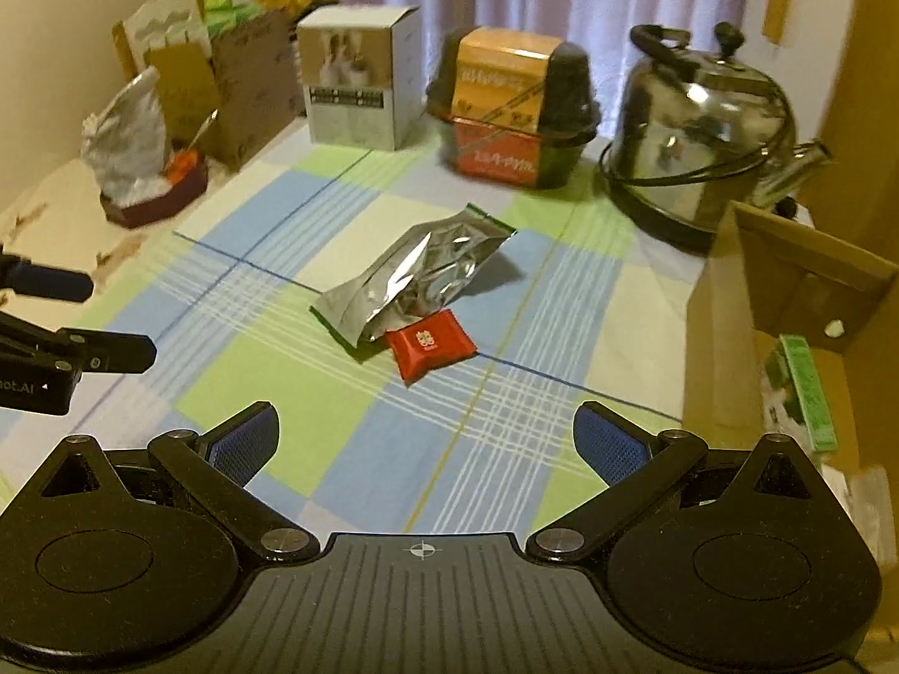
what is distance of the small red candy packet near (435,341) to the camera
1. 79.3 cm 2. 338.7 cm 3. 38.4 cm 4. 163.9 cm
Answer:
3.
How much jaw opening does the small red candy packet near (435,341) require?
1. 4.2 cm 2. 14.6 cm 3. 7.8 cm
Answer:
1.
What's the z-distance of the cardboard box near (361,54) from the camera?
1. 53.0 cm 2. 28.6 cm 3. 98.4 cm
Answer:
1.
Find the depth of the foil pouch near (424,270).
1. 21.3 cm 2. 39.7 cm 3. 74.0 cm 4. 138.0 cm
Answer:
2.
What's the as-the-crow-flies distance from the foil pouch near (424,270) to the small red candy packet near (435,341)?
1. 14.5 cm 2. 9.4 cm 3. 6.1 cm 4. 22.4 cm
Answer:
3.
